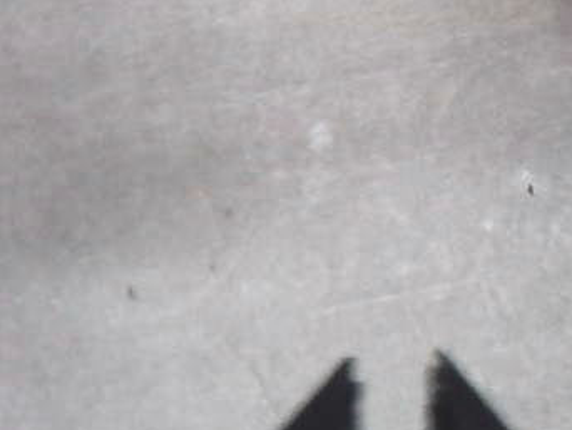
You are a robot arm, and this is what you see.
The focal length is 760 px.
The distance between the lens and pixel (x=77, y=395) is 10.7 in.
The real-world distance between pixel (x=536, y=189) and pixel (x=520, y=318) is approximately 1.9 in.
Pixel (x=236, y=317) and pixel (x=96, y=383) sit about 2.0 in from each other.
